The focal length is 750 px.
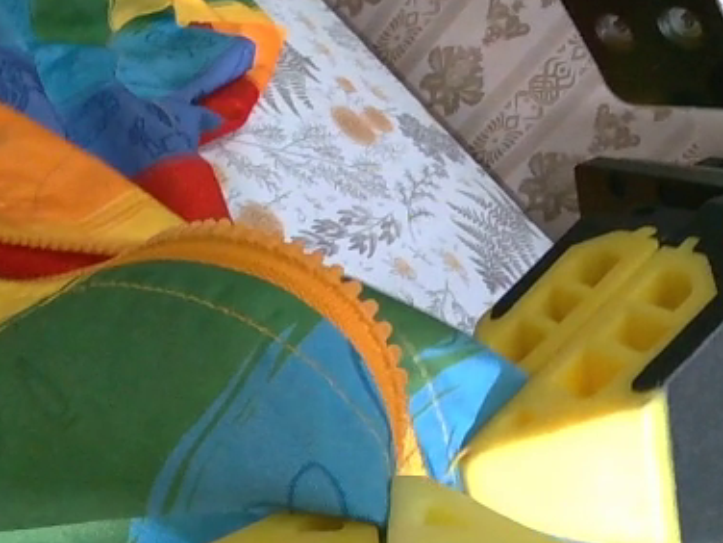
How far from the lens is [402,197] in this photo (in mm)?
537

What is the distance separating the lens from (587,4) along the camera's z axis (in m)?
0.157

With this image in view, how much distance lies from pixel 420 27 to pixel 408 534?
69.1 centimetres

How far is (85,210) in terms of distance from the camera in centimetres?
19.8

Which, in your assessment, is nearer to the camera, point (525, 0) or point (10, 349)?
point (10, 349)

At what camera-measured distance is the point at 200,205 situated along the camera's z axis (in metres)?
0.321

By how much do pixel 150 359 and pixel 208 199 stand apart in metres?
0.240

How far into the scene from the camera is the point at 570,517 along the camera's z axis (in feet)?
0.448

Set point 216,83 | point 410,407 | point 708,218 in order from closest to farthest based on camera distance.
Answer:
1. point 410,407
2. point 708,218
3. point 216,83

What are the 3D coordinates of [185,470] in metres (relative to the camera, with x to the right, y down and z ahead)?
(-0.020, 0.022, 0.084)

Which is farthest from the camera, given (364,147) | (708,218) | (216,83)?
(364,147)

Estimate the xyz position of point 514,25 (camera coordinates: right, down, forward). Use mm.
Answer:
(139, -223, 671)

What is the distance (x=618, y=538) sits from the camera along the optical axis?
13.5 centimetres

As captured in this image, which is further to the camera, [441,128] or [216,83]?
[441,128]

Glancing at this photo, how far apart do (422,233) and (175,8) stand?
0.223m

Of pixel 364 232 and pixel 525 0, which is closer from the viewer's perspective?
pixel 364 232

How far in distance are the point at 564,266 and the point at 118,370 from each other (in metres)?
0.105

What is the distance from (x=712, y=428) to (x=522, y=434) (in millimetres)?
33

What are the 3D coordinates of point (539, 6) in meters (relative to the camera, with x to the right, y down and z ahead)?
(0.159, -0.236, 0.656)

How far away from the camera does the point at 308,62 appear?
585mm

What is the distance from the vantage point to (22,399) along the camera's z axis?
9.5cm

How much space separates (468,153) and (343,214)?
0.290 m

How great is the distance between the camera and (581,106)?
0.663 metres
